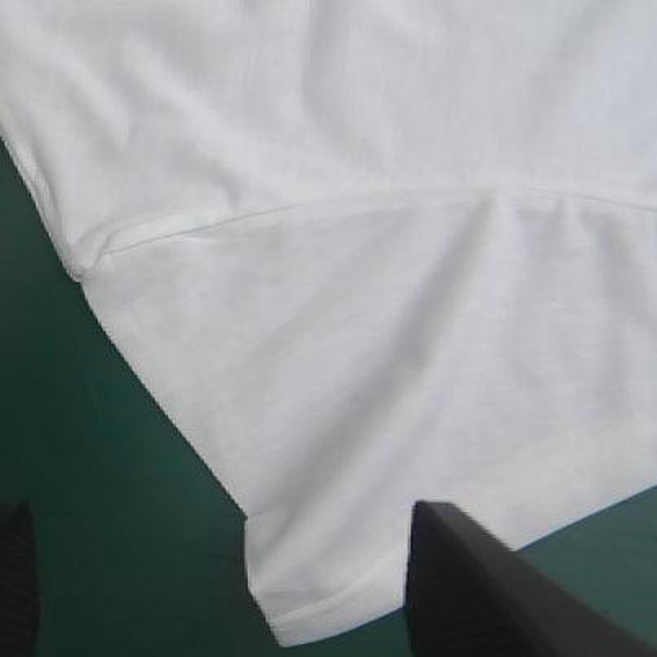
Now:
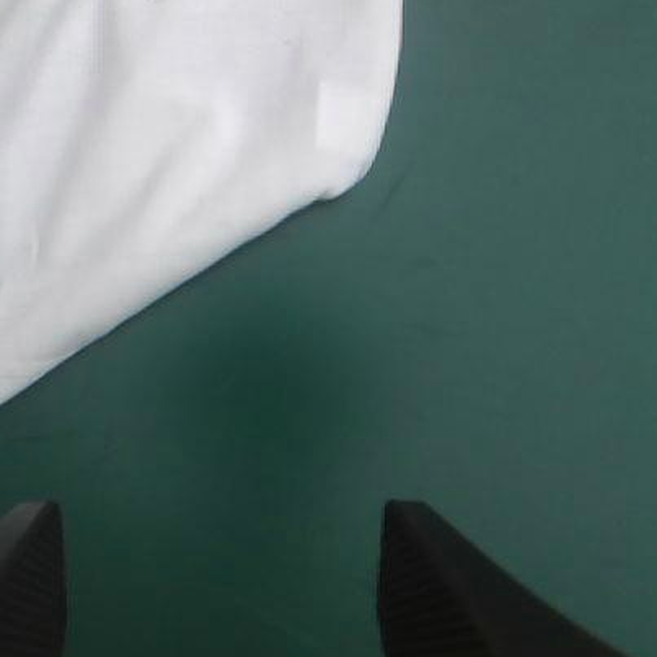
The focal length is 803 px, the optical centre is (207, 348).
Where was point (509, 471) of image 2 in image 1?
out of view
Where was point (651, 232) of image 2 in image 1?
out of view
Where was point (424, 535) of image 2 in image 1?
on the gripper
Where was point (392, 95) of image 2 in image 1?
out of view
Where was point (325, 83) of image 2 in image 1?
out of view
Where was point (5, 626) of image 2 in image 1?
on the gripper
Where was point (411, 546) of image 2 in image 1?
on the gripper
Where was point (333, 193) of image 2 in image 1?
out of view
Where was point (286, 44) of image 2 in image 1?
out of view
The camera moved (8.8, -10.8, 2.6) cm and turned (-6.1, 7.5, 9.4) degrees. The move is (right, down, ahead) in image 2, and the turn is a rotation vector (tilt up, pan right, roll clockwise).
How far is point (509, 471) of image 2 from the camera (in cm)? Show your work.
Same point in image 1: out of view, so can't triangulate
Estimated depth ≈ 26.2 cm
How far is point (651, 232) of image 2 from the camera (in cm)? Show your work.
Same point in image 1: out of view, so can't triangulate
Estimated depth ≈ 25.3 cm
